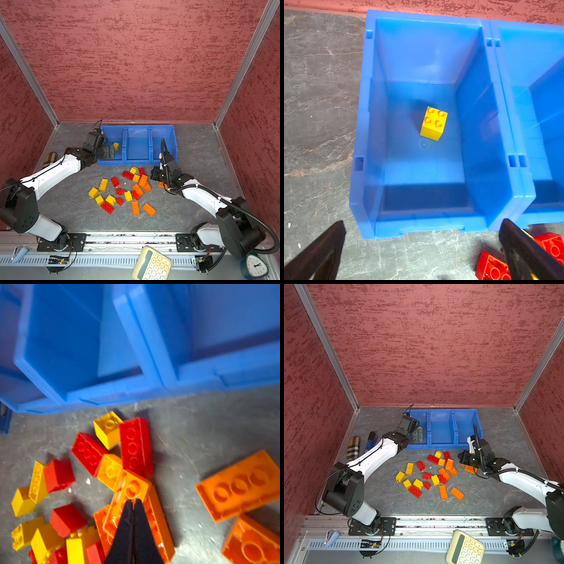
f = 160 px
depth of the tilted long orange brick seen at <128, 485>
Answer:
The depth is 168 mm.
